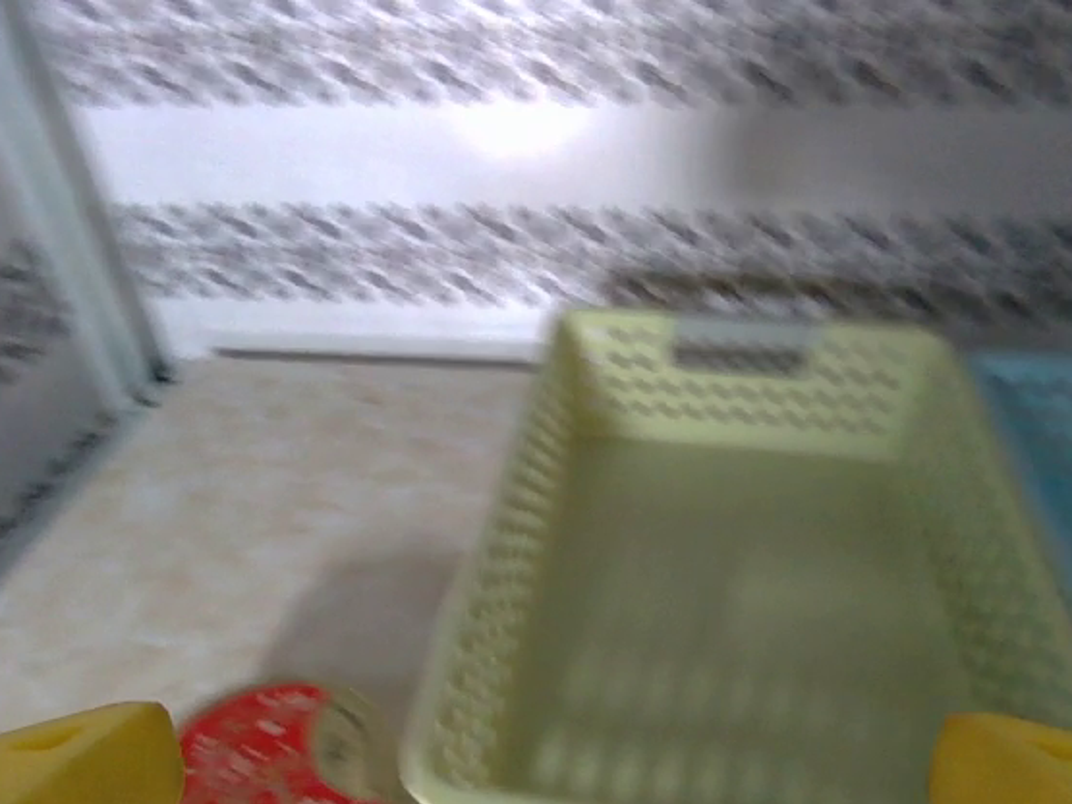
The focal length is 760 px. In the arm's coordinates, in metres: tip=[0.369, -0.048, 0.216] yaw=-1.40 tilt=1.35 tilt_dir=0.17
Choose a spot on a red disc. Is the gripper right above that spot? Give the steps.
Red disc: pixel (279, 801)
Where the gripper would land: below the picture
Offset right in the picture ≈ -0.092 m
Offset up in the picture ≈ 0.078 m
Picture right, in the arm's axes = (cos(yaw), sin(yaw)) = (cos(-1.40), sin(-1.40)) = (0.170, -0.985)
Picture up, in the arm's axes = (-sin(yaw), cos(yaw)) = (0.985, 0.170)
Move = offset right * picture right + offset up * picture up = -0.092 * (0.170, -0.985) + 0.078 * (0.985, 0.170) = (0.061, 0.104) m
Target = tip + move = (0.369, -0.048) + (0.061, 0.104) = (0.430, 0.056) m
Distance to move = sqrt(0.061^2 + 0.104^2) = 0.121 m
Lined up (within 0.02 m)? 0.121 >= 0.02, so no
